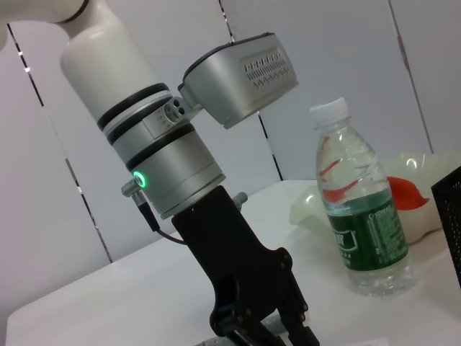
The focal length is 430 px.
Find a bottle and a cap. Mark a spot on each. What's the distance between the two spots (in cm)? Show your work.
Bottle: pixel (354, 187), depth ≈ 37.0 cm
Cap: pixel (332, 112), depth ≈ 36.7 cm
Offset across the image ≈ 6.7 cm
Depth offset = 37.0 - 36.7 = 0.3 cm
Distance = √(offset across the image² + depth offset²) = √(6.7² + 0.3²) = 6.7 cm
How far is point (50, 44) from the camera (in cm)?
79.8
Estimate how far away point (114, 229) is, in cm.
85.0
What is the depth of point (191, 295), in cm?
54.0
